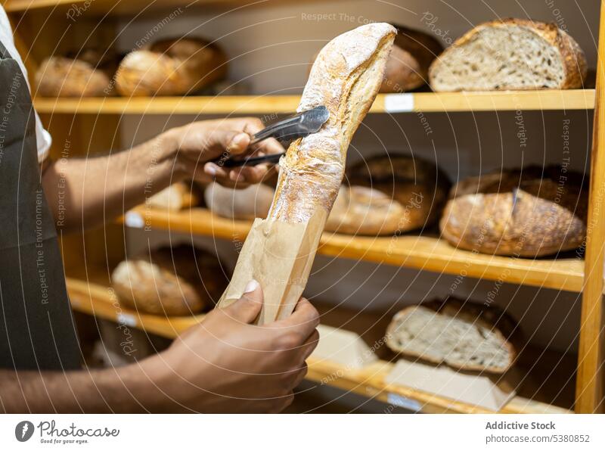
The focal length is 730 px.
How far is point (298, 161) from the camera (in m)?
0.950
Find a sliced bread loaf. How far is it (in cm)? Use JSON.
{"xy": [510, 58], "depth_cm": 125.5}
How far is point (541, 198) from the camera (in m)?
1.289
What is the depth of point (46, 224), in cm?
111.5
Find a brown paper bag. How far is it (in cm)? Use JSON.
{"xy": [276, 264], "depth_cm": 94.1}
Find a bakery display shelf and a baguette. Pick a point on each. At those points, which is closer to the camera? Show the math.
Bakery display shelf: pixel (291, 104), depth ≈ 136.1 cm
Baguette: pixel (347, 110), depth ≈ 95.4 cm
Compare the depths: 95.4 < 136.1
Answer: baguette
